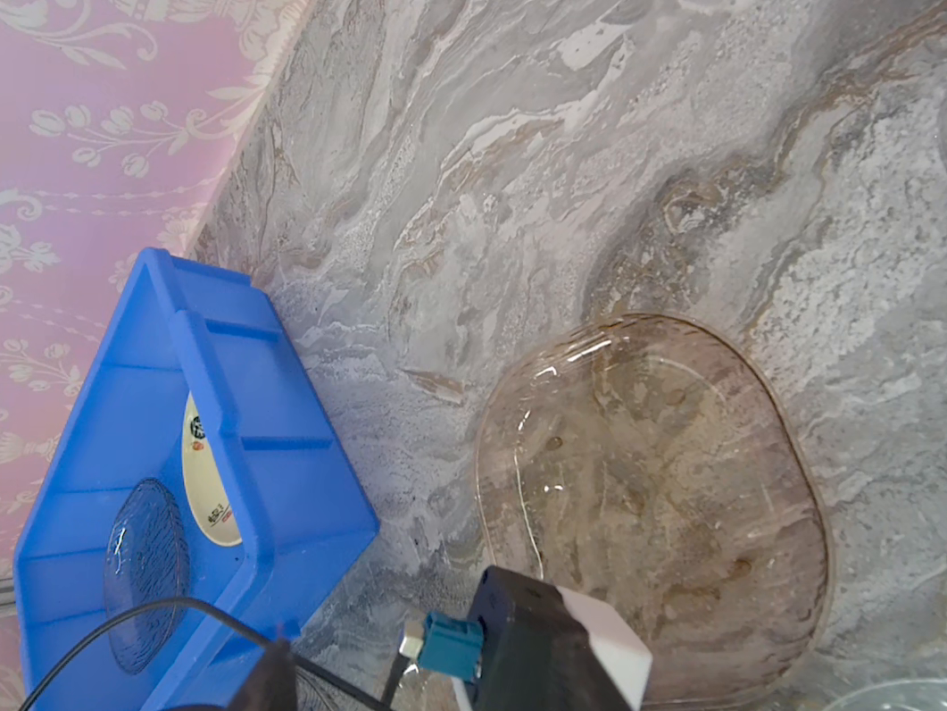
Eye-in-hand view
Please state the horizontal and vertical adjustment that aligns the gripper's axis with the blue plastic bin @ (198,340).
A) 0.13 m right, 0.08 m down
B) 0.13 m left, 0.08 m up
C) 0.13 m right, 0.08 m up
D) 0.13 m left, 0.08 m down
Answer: D
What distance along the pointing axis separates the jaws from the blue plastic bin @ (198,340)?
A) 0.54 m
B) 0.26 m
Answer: B
